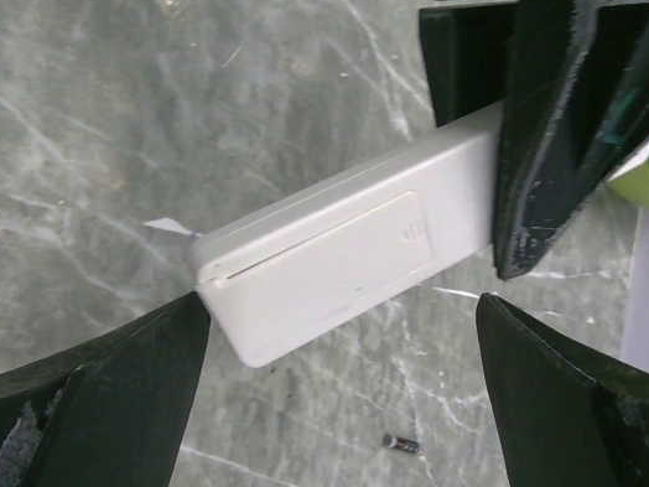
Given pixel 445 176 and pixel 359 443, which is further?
pixel 359 443

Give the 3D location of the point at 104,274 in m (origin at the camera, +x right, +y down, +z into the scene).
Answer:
(-0.109, 0.015, 0.249)

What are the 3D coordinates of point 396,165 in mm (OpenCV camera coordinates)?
(19, -21, 128)

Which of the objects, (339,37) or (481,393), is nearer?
(339,37)

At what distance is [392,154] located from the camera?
13.4 centimetres

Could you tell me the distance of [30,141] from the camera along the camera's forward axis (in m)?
0.228

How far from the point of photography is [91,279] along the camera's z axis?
0.246m

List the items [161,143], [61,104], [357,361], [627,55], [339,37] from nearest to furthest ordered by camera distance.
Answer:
[627,55] < [61,104] < [161,143] < [339,37] < [357,361]

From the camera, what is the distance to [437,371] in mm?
398

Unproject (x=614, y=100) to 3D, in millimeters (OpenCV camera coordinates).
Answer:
(76, -37, 122)

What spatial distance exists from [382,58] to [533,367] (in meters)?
0.289

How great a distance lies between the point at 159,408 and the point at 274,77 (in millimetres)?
226

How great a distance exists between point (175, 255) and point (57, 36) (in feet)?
0.381

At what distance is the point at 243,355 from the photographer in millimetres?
130

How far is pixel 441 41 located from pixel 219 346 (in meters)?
0.208

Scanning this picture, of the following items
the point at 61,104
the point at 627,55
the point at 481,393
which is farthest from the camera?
the point at 481,393

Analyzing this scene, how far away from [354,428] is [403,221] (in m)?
0.260

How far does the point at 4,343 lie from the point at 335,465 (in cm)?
22.0

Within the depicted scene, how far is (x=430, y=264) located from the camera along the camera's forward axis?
0.140 metres

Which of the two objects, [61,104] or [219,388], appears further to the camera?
[219,388]

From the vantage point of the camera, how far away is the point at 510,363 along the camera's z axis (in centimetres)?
11.3

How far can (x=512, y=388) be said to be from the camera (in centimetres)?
11.2

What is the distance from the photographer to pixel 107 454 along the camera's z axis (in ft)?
0.309
